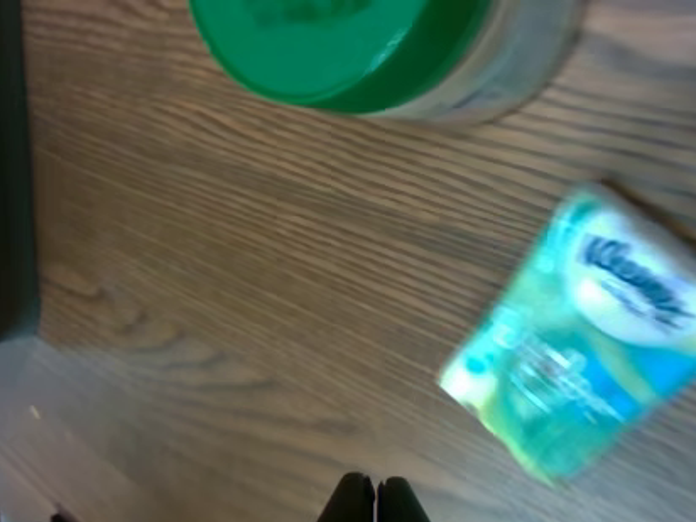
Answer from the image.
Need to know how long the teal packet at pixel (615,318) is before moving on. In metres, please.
It comes to about 0.073m.
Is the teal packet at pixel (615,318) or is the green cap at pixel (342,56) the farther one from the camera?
The teal packet is deeper.
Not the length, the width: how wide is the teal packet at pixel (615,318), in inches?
About 2.0in across.
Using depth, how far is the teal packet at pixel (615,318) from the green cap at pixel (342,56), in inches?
Close to 3.6in.
